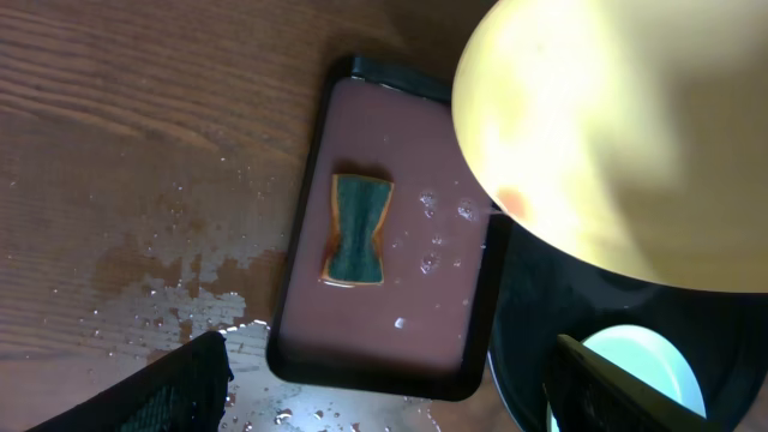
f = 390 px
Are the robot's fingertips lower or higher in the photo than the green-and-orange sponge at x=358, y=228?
lower
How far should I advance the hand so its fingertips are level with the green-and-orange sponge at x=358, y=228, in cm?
22.2 centimetres
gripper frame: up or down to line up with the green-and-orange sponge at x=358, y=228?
down
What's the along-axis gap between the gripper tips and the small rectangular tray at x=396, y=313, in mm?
215 millimetres
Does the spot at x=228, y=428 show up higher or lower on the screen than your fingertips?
lower
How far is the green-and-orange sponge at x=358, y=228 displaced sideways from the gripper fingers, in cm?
left: 2.4 centimetres
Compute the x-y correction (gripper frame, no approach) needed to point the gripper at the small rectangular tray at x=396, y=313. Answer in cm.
right: 0.9 centimetres, down: 16.8 centimetres
